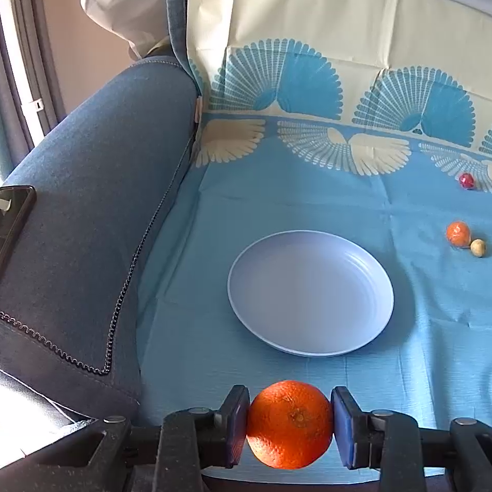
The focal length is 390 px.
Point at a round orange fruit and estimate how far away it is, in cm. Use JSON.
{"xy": [290, 414], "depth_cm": 12.7}
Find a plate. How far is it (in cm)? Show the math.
Location: (310, 294)
Endpoints: (228, 293), (393, 293)
Size in the image = 393 - 228 = 165 px
Real size ≈ 19.8 cm
Distance = focal length × real size / size in the image = 390 × 19.8 / 165 = 46.8 cm
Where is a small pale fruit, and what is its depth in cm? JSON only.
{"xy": [477, 247], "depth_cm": 54.1}
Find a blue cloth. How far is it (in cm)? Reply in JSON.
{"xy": [462, 338], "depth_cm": 44.8}
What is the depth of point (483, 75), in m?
0.639
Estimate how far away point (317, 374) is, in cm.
40.8
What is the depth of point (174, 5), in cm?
55.7
